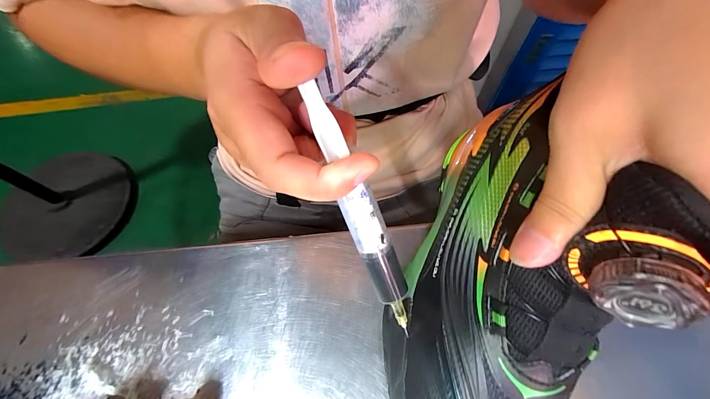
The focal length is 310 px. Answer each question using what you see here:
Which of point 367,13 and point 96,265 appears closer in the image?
point 367,13

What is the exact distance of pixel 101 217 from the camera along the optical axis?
108.1 cm

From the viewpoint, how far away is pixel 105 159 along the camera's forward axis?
3.976ft

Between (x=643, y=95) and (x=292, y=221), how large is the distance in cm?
38.3

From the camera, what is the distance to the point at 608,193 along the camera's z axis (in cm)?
10.6

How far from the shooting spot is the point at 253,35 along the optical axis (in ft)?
0.44

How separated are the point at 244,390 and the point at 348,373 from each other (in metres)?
0.07

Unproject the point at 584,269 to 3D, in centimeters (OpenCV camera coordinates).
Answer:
(8.5, 2.6, 11.6)

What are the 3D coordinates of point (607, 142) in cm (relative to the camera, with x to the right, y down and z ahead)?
(8.1, -1.8, 10.1)

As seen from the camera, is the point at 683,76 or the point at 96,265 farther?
the point at 96,265

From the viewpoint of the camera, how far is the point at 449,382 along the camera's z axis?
149 millimetres

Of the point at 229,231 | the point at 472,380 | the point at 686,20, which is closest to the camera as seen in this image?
the point at 686,20

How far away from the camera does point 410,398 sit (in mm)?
159

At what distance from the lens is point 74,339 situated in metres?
0.22

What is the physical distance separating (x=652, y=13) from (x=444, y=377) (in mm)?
157

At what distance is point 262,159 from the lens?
0.12 meters

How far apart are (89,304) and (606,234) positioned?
1.002 ft

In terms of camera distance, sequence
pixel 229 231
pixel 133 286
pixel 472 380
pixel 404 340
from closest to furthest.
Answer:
pixel 472 380
pixel 404 340
pixel 133 286
pixel 229 231

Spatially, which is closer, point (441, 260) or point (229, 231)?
point (441, 260)

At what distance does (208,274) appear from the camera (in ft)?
0.76

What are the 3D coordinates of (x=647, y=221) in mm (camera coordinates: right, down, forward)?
(86, 7, 92)

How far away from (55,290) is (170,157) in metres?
1.08

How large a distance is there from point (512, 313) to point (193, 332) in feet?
0.66
